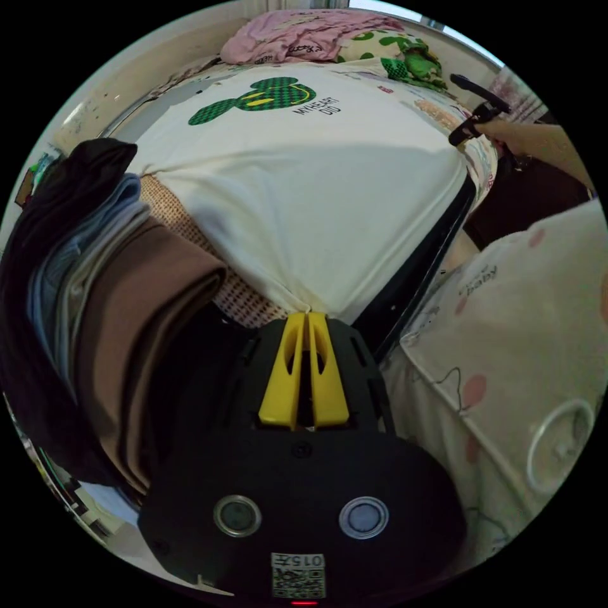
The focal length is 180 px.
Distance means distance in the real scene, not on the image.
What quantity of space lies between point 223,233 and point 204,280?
0.373 ft

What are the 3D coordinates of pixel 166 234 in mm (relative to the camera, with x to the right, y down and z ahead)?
(-114, -62, 112)

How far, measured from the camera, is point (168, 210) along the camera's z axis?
207 mm

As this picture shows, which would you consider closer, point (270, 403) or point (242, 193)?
point (270, 403)

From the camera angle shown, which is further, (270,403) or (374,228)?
(374,228)

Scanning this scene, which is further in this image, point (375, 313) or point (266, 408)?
point (375, 313)

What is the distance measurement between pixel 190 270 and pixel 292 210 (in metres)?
0.14

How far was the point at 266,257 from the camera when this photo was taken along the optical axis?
0.629 feet

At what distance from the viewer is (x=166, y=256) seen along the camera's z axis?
10.1cm

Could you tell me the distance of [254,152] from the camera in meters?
0.20

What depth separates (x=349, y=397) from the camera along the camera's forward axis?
0.07 meters

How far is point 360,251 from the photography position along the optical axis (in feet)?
0.62

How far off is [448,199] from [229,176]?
13.45 inches

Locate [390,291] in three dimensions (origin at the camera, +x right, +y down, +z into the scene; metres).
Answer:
(0.101, -0.023, 0.198)

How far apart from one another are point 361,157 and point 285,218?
150 mm

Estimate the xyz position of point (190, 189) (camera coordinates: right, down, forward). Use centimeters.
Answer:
(-17.5, -18.3, 19.9)

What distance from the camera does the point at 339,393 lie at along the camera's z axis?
6.9 cm

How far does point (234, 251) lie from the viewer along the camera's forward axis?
19.3cm

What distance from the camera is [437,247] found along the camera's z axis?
0.20 metres

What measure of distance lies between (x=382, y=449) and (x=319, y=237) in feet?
0.64

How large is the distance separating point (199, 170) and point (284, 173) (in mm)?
147
